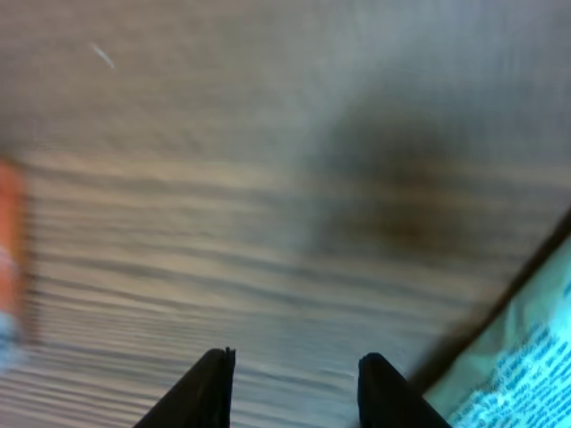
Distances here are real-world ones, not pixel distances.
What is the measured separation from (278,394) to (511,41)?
0.423ft

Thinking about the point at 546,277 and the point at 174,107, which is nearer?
the point at 546,277

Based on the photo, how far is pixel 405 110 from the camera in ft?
0.394

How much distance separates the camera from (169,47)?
5.30 inches

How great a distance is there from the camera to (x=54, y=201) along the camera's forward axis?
0.154m

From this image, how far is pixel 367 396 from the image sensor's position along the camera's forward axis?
83mm

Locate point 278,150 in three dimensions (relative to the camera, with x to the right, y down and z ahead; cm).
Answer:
(-0.2, -1.9, 13.1)

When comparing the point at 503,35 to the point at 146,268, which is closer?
the point at 503,35

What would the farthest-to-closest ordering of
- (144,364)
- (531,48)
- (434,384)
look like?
(144,364) → (434,384) → (531,48)

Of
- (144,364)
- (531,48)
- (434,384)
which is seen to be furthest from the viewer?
(144,364)

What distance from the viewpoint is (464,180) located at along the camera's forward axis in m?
0.119

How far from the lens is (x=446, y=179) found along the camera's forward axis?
0.395 ft

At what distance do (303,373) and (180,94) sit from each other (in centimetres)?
9.9

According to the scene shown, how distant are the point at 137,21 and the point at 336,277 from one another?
0.336 ft

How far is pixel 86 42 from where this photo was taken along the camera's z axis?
5.56 inches

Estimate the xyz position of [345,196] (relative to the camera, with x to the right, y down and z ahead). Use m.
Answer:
(0.018, -0.005, 0.128)

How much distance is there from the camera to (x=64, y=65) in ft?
0.474

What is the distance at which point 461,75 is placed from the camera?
115 mm

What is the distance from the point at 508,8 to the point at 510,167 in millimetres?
42

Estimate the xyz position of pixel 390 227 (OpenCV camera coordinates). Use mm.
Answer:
(31, 4, 126)

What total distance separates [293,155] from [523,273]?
7.5cm

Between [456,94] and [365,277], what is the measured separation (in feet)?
0.194

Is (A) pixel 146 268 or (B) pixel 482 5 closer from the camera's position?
(B) pixel 482 5
